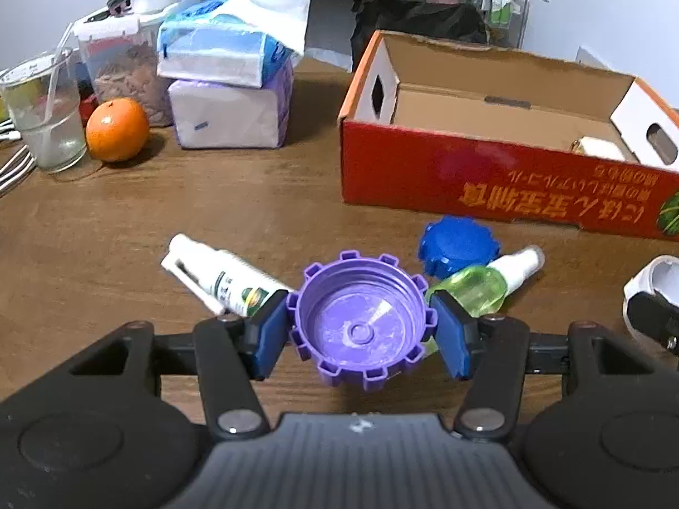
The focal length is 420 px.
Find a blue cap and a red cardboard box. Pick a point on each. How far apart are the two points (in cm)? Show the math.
Blue cap: pixel (453, 244), depth ≈ 26.3 cm
Red cardboard box: pixel (407, 106), depth ≈ 45.6 cm
Offset across the image ≈ 13.2 cm
Depth offset = 45.6 - 26.3 = 19.3 cm
Distance = sqrt(offset across the image^2 + depth offset^2) = sqrt(13.2^2 + 19.3^2) = 23.4 cm
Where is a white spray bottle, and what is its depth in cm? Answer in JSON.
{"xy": [221, 279], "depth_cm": 22.3}
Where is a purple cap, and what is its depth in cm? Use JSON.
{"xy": [363, 317], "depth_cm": 15.3}
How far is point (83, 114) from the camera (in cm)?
39.1
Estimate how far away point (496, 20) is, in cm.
173.6
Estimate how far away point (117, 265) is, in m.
0.256
